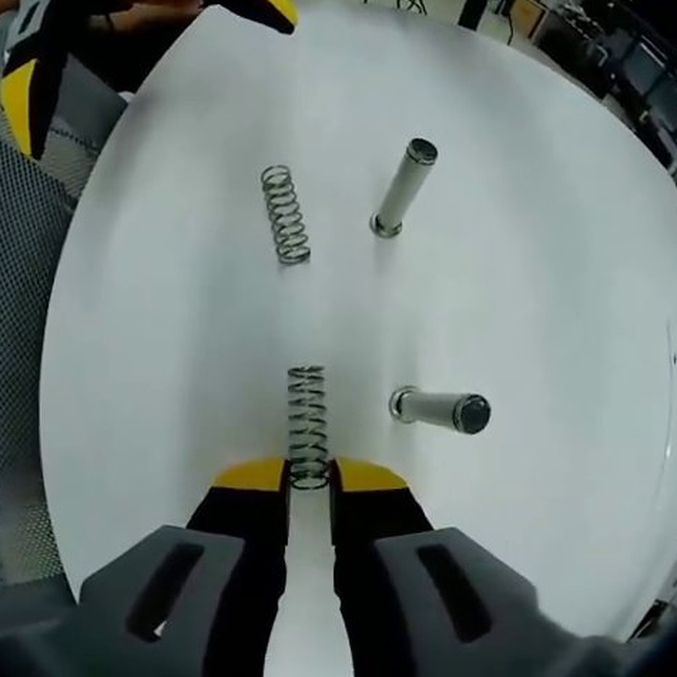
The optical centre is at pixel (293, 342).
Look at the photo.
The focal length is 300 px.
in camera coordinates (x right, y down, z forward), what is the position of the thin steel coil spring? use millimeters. (3, 34, 126)
